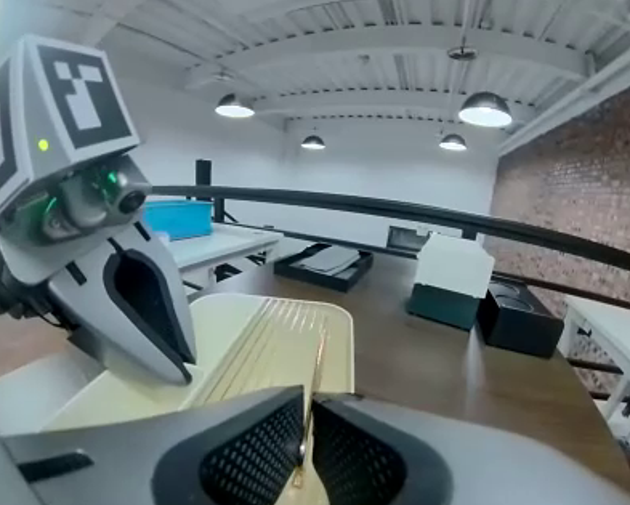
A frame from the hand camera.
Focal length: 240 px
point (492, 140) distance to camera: 4.227 meters
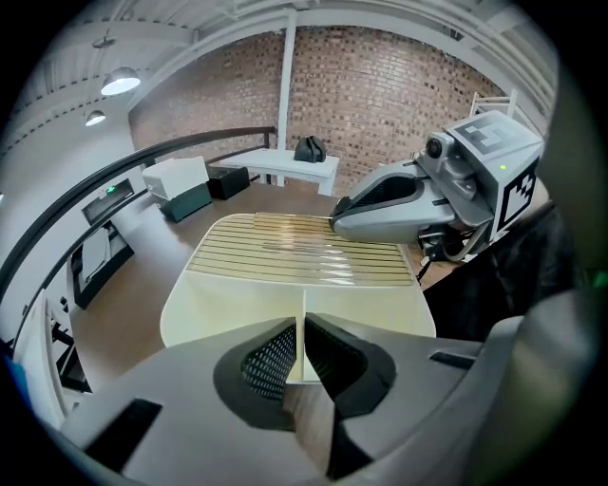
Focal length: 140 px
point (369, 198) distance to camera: 0.138 meters
